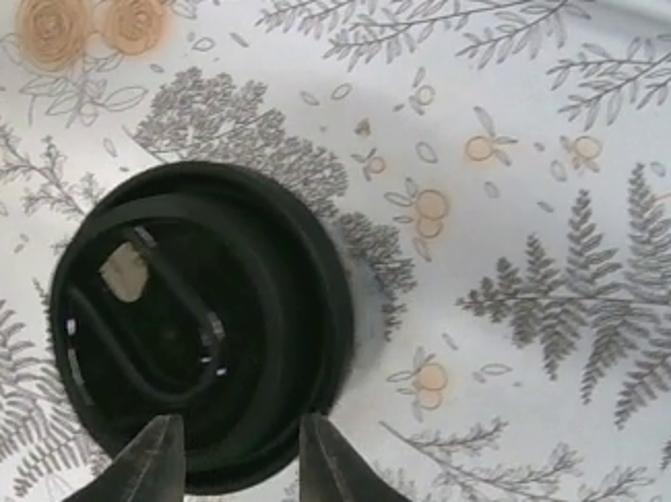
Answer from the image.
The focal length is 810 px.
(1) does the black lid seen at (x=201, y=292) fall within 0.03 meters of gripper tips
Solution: no
